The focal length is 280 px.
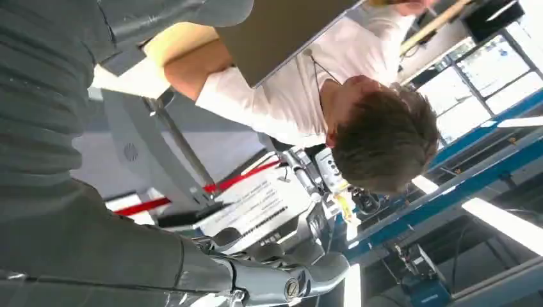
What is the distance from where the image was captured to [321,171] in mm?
2153

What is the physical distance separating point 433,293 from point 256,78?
7.315 feet

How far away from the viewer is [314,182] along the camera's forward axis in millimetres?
2259

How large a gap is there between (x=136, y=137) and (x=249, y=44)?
1405mm

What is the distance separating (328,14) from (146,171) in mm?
1436

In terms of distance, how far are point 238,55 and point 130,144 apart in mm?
1405

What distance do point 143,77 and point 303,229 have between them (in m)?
5.231

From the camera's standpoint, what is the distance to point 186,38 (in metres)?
0.570

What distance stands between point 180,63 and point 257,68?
0.347 m

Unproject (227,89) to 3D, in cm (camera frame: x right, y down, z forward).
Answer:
(-9.5, -14.1, 59.3)

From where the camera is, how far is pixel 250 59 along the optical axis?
324mm

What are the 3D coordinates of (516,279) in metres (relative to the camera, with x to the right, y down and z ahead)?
(1.611, 0.820, 1.811)

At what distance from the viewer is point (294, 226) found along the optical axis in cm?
544.5

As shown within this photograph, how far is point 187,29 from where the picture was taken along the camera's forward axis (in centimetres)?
55.0

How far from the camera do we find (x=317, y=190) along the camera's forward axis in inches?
88.41

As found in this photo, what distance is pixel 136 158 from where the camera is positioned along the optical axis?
4.926ft

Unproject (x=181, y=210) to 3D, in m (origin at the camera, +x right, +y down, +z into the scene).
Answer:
(-0.502, 0.307, 1.537)

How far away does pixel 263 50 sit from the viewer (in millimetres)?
317
